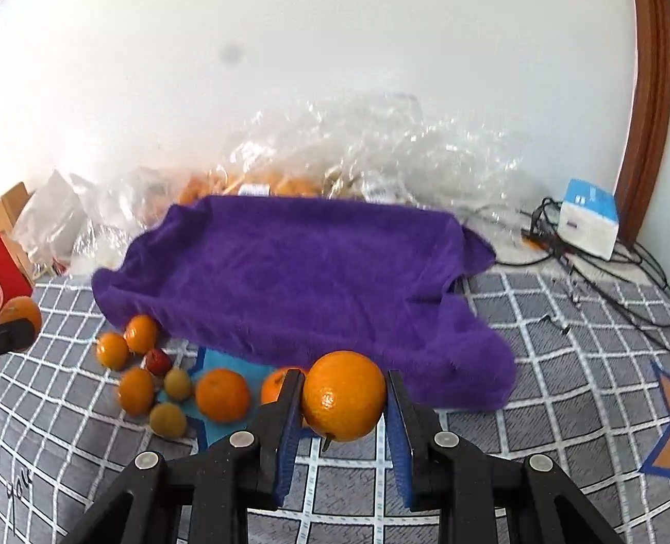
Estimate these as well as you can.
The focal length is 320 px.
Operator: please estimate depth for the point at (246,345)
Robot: Depth: 23.4 cm.
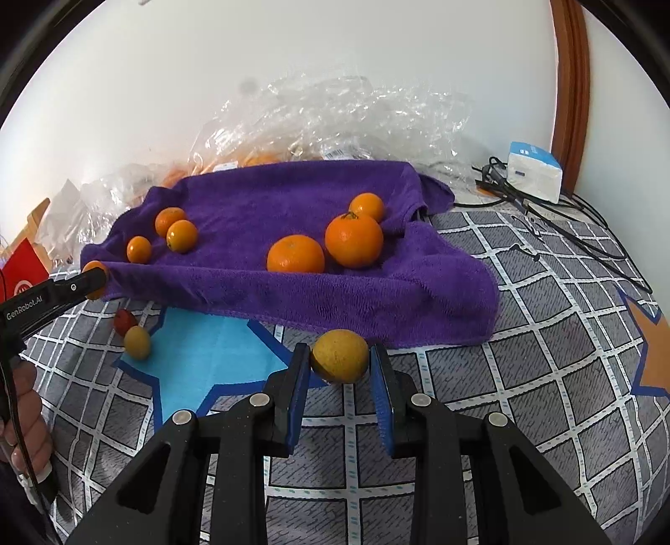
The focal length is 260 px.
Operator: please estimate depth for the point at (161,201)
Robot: Depth: 28.2 cm.
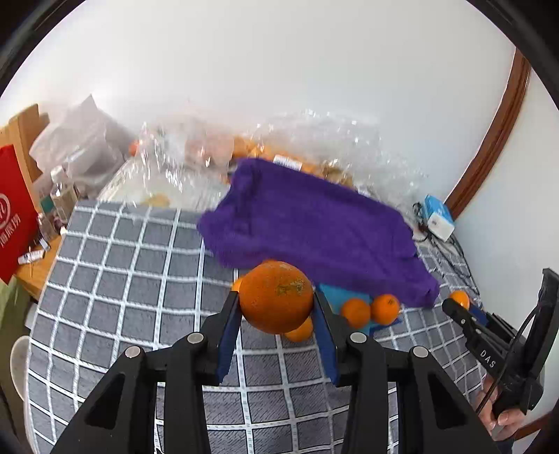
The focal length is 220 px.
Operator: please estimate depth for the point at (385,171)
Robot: Depth: 44.6 cm.
